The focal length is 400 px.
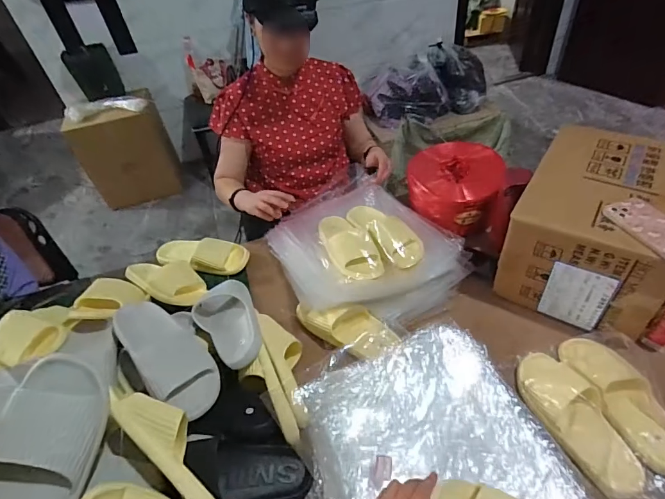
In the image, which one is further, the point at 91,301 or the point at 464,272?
the point at 464,272

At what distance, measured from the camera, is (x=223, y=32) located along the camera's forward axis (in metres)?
2.056

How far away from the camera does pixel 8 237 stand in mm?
1332

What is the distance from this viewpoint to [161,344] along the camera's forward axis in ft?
2.159

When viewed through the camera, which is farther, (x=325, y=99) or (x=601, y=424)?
(x=325, y=99)

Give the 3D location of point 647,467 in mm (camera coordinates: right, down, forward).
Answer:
(489, 339, 593)

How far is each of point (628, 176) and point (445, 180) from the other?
38.1 cm

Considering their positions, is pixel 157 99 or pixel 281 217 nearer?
pixel 281 217

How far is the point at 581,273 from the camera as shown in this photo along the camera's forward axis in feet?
2.281

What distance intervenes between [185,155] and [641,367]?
228.4cm

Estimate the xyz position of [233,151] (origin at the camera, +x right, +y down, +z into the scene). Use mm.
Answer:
(-278, -278, 1144)

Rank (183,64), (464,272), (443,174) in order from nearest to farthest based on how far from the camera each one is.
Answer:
1. (464,272)
2. (443,174)
3. (183,64)

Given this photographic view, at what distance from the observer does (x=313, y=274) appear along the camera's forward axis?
872 millimetres

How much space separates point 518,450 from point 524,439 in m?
0.022

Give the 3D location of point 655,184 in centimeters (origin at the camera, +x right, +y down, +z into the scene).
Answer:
(61.2, -12.3, 72.5)

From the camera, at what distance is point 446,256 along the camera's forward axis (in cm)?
89.1

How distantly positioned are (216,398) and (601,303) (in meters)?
0.708

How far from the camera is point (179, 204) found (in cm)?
222.6

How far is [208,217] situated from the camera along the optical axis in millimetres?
2157

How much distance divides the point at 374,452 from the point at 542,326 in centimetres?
43.1

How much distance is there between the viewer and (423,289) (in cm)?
87.4

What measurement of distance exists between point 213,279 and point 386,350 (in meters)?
0.479

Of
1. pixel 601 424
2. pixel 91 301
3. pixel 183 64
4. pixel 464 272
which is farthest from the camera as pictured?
pixel 183 64
